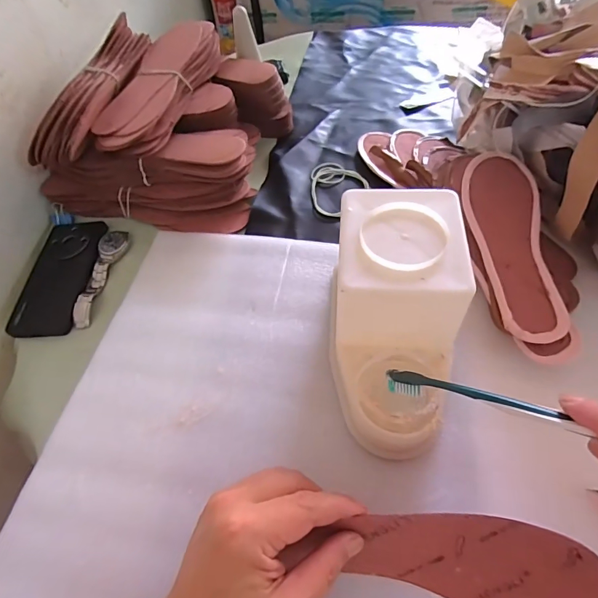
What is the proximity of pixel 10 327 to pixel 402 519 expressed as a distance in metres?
0.45

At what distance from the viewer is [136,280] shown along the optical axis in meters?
0.45

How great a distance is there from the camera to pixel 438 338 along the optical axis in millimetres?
329

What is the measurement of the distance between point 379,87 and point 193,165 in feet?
1.20

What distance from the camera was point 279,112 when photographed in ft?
1.87

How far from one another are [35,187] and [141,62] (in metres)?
0.21

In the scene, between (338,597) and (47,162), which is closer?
(338,597)

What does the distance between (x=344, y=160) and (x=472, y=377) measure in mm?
344

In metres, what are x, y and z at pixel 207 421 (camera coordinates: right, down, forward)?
(-0.081, 0.108, 0.356)

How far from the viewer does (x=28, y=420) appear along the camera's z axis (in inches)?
17.28

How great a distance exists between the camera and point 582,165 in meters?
0.37

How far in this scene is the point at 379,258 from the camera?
0.985 feet

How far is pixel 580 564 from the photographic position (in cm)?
24.9

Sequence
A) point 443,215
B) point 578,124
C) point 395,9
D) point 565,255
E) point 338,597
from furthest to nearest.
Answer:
point 395,9 → point 565,255 → point 578,124 → point 443,215 → point 338,597

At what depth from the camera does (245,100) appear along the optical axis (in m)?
0.54

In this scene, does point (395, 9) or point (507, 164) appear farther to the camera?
point (395, 9)

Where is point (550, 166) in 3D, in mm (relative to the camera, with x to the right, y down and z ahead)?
(266, -140, 427)

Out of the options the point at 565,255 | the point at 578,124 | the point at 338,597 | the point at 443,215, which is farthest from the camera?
the point at 565,255

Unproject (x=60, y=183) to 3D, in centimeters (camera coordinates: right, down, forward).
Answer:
(-30.6, -14.9, 51.9)

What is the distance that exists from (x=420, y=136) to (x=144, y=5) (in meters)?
0.57

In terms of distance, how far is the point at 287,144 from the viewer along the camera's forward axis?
22.91 inches

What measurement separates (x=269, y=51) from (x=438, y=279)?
585 millimetres

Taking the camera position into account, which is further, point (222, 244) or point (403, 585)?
point (222, 244)
